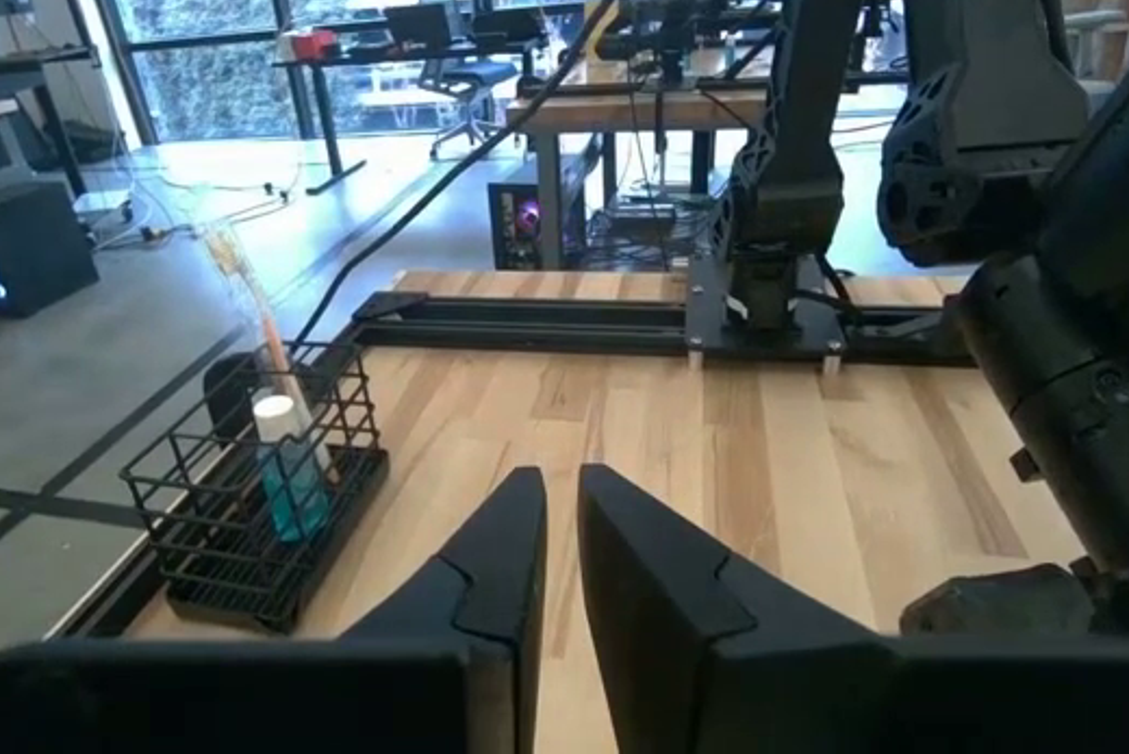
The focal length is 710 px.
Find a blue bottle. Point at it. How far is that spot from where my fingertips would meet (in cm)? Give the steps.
Where the fingertips would meet: at (567, 492), depth ≈ 11.0 cm
Blue bottle: at (292, 481), depth ≈ 39.3 cm
Forward = object depth − fingertip depth = 39.3 − 11.0 = 28.3 cm
Right of the fingertips ≈ -12.8 cm
Down from the fingertips ≈ 4.3 cm
Straight-line distance = √(forward² + right² + down²) = √(28.3² + (-12.8)² + 4.3²) = 31.4 cm
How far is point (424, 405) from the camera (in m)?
0.57
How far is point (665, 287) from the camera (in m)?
0.71
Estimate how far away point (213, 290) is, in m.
3.23
